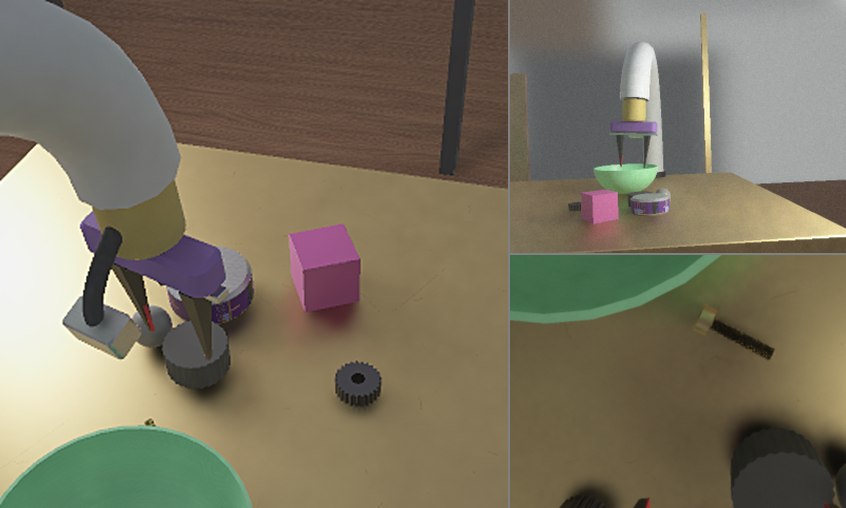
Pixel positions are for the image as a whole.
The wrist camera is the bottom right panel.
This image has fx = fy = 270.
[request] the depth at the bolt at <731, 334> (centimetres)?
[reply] 14.5 cm
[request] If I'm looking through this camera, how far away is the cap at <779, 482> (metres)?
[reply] 0.148 m
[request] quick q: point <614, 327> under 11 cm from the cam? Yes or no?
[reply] No
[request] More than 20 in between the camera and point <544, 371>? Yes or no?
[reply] No
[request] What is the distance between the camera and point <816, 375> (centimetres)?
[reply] 15.3 cm
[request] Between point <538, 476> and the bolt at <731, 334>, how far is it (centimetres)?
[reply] 17.5 cm
